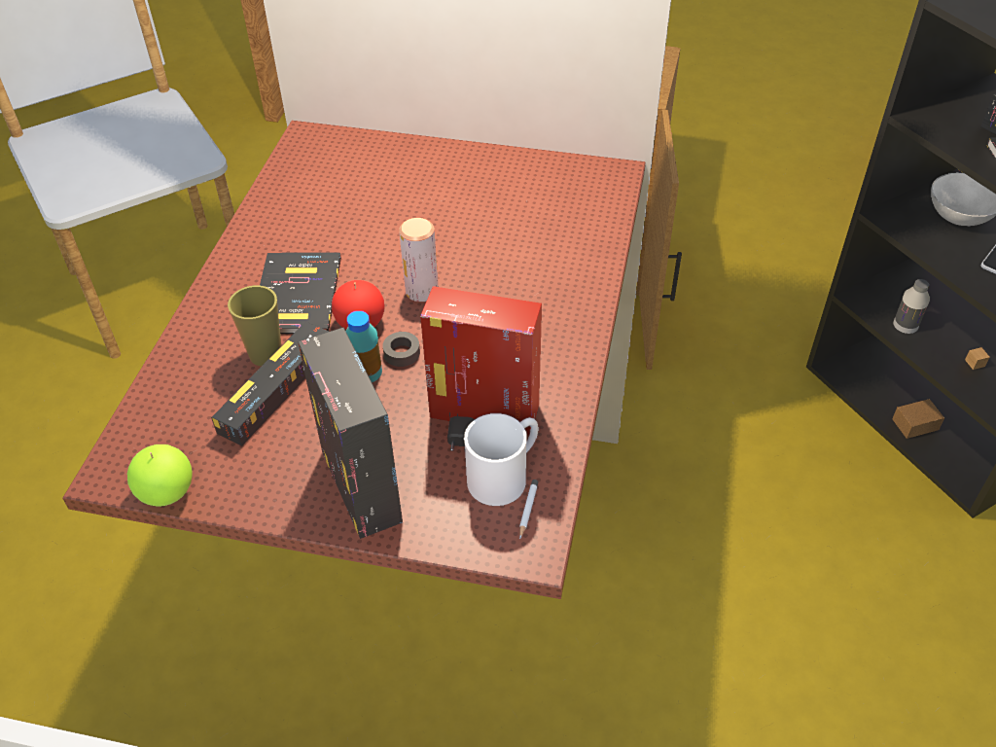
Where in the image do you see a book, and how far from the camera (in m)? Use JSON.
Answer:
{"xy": [302, 287], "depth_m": 1.648}

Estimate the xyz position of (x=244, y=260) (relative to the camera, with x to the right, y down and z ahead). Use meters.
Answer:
(-0.420, -0.188, 1.711)

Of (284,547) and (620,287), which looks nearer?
(284,547)

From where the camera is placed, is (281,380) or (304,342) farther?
(281,380)

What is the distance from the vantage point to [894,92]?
2047 mm

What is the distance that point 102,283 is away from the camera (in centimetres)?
289.2

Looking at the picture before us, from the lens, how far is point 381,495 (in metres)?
1.295

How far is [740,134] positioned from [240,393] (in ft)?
7.677

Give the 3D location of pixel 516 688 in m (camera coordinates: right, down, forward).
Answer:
(0.038, 0.630, 2.070)

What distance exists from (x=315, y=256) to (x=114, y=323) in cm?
131.2

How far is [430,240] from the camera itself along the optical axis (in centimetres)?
155.3

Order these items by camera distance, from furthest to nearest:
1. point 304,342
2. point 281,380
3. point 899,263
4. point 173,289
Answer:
point 173,289 > point 899,263 > point 281,380 > point 304,342

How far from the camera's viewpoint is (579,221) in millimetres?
1770

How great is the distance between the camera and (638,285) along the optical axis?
2.809m

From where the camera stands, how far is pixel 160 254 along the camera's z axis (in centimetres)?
297.3

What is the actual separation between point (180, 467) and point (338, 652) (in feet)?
2.971

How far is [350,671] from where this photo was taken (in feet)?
6.883

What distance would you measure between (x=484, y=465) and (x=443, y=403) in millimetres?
164
